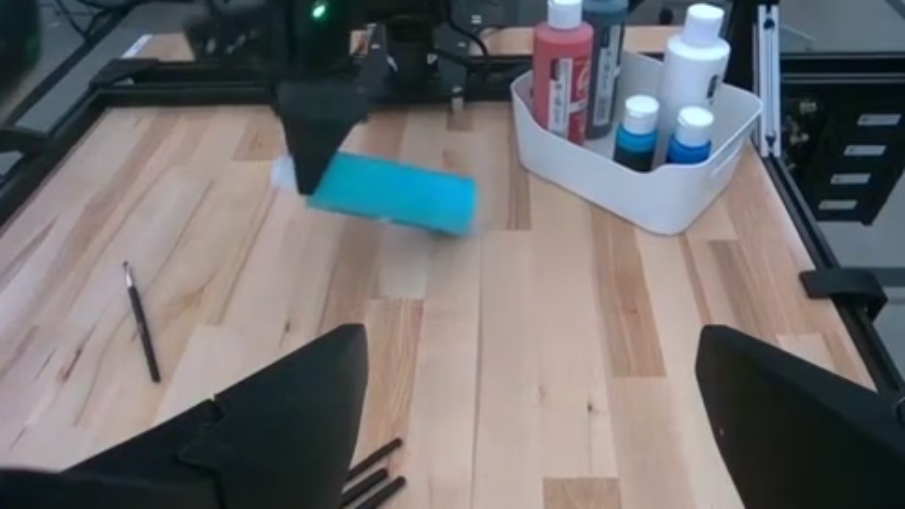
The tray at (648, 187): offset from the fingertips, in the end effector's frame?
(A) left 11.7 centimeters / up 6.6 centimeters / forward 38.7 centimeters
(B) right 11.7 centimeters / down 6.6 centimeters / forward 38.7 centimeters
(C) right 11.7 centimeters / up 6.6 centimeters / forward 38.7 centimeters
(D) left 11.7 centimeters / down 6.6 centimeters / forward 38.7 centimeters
(B) right 11.7 centimeters / down 6.6 centimeters / forward 38.7 centimeters
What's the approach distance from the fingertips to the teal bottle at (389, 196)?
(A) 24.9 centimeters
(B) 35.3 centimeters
(B) 35.3 centimeters
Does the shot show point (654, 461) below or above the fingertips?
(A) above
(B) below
(B) below
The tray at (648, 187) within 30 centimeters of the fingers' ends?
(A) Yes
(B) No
(B) No
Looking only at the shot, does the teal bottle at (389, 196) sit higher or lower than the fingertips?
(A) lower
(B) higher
(B) higher
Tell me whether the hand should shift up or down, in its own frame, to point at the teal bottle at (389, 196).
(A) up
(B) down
(B) down
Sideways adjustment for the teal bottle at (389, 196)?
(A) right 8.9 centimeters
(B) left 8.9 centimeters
(B) left 8.9 centimeters
